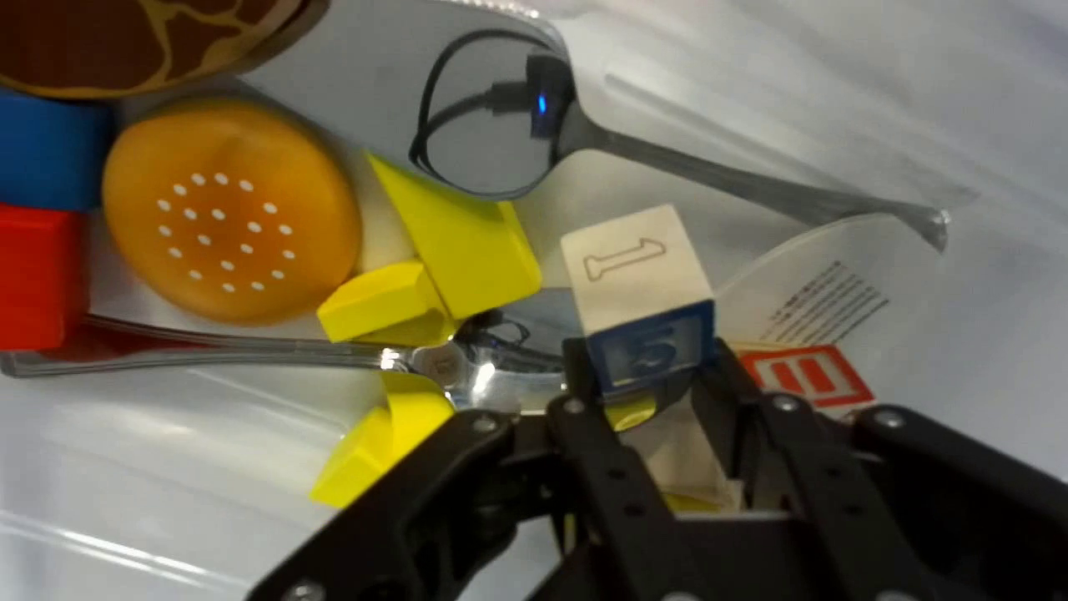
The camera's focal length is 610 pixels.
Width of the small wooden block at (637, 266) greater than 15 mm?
Yes
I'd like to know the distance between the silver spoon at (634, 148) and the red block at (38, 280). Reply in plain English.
Measured point to point, the silver spoon and the red block at (38, 280) are 182 mm apart.
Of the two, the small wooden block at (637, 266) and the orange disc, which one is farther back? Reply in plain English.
In this photo, of the small wooden block at (637, 266) and the orange disc, the more distant one is the orange disc.
